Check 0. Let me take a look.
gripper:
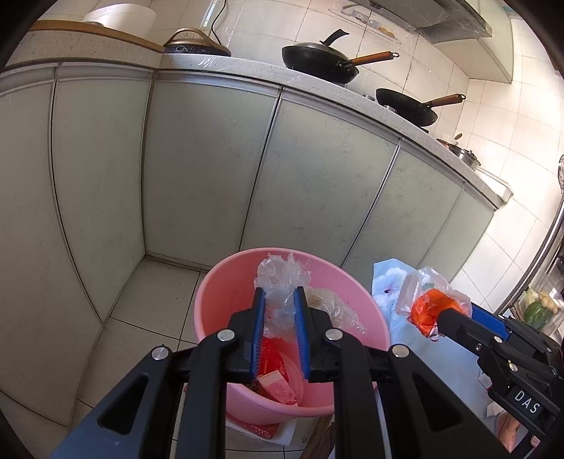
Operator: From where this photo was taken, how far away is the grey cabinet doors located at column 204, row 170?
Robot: Maybe 0.597m.
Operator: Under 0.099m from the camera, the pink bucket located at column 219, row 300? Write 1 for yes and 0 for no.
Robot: 0
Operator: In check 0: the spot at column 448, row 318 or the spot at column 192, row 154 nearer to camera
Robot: It looks like the spot at column 448, row 318 is nearer.
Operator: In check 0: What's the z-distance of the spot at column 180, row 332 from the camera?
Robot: It's about 0.595m away.
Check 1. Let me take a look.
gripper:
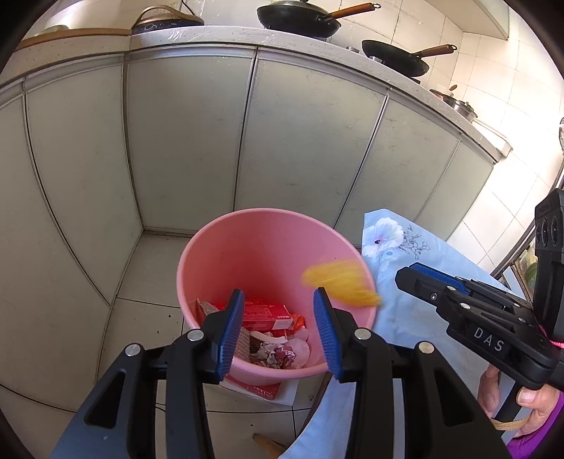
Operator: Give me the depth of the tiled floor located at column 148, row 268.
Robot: Approximately 0.689m.
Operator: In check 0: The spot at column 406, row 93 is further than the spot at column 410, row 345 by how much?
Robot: Around 0.668m deeper.
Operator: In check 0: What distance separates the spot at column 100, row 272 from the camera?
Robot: That's 0.441m.
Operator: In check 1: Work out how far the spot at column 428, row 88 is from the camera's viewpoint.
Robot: Depth: 0.854m.
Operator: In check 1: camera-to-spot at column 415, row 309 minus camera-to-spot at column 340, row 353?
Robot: 0.166m farther.
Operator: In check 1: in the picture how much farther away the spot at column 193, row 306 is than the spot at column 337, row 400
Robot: The spot at column 193, row 306 is 0.040m farther back.
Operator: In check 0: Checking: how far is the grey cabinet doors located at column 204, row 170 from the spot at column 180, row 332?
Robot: Somewhere around 0.513m.
